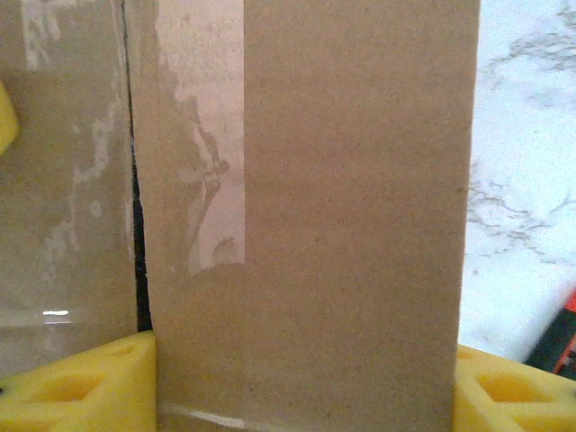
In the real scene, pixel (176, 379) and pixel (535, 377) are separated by 0.074 m, point to point.
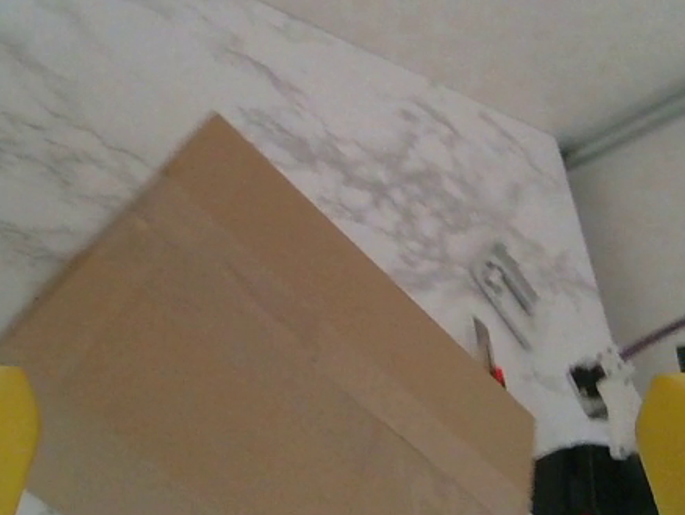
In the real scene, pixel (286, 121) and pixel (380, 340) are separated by 0.304 m, point to point.
